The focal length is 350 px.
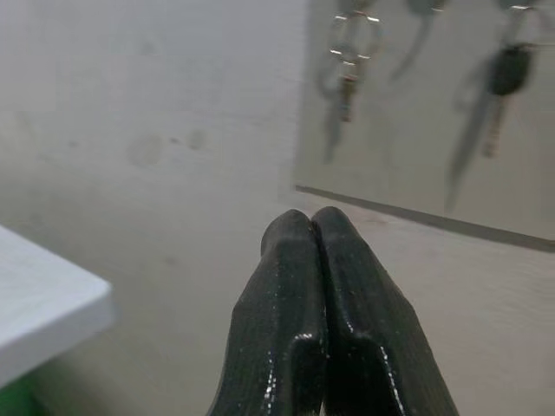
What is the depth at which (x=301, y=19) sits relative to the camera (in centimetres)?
32.5

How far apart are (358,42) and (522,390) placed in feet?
1.11

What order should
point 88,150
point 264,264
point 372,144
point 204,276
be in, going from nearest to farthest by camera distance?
1. point 264,264
2. point 372,144
3. point 204,276
4. point 88,150

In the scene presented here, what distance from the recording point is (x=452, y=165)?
0.947 ft

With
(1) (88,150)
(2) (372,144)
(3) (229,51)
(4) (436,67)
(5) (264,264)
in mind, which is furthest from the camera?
(1) (88,150)

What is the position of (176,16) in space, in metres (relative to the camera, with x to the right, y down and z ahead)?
(-0.119, -0.218, 0.400)

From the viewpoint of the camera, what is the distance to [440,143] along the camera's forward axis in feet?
0.95

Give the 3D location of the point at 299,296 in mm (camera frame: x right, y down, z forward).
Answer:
(4, 17, 63)

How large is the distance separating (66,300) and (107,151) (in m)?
0.25

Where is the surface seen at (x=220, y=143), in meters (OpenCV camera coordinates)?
(-0.070, -0.073, 0.414)

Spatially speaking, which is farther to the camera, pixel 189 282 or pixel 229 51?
pixel 189 282

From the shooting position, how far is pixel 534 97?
0.816ft

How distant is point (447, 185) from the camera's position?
0.966ft

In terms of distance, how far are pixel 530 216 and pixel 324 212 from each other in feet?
0.83

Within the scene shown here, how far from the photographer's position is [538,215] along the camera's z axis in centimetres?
26.6

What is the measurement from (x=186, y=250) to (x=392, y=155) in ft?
1.02

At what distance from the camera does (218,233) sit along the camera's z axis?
1.480ft

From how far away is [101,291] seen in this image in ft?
1.26

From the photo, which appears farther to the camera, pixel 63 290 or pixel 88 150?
pixel 88 150

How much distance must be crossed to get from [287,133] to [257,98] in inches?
2.03

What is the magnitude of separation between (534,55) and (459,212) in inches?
4.95

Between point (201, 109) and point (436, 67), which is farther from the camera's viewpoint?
point (201, 109)

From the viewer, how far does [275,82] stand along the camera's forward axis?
35.7 cm
